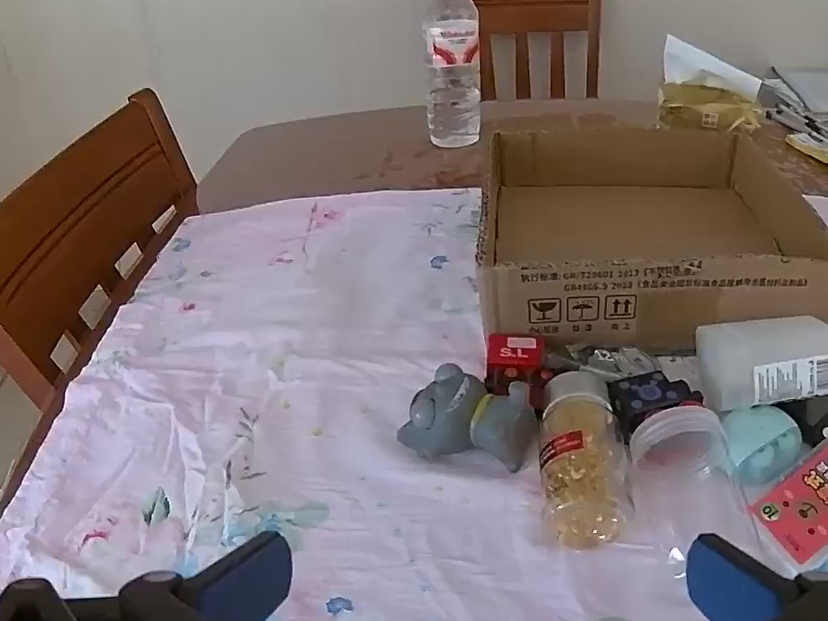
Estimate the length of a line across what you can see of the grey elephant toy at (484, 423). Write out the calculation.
Real span ~ 7.1 cm
Endpoints: (410, 404), (534, 437)
Span in the image = sqrt((534 - 410)**2 + (437 - 404)**2) = 128 px
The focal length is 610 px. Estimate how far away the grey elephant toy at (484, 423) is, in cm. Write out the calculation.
Depth = focal length * real span / span in the image = 610 * 7.1 / 128 = 33.8 cm
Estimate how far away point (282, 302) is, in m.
0.463
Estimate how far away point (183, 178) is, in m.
0.678
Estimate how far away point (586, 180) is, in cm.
55.9
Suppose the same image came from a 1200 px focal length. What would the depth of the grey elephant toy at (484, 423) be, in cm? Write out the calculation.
Depth = focal length * real span / span in the image = 1200 * 7.1 / 128 = 66.6 cm
